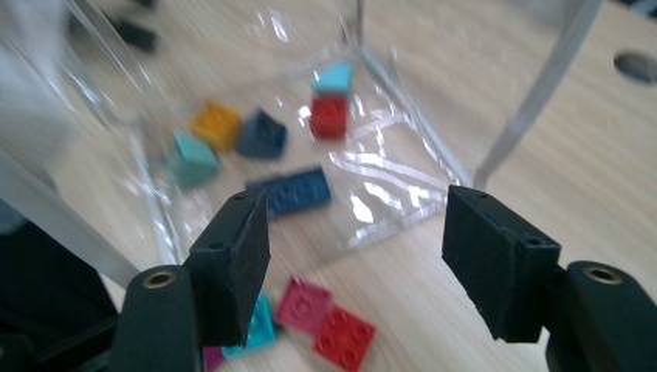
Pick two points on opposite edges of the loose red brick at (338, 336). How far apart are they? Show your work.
Real size ≈ 3.2 cm
Opposite edges: (322, 327), (366, 352)
Apparent size = √((366 − 322)² + (352 − 327)²) = 51 px
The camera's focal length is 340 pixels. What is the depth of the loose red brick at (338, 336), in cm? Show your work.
Depth = focal length × real size ÷ apparent size = 340 × 3.2 ÷ 51 = 21.3 cm
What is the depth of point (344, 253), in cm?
25.3
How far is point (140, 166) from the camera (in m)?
0.291
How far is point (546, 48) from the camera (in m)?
0.359
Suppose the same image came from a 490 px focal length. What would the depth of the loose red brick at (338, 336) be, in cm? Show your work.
Depth = focal length × real size ÷ apparent size = 490 × 3.2 ÷ 51 = 30.7 cm
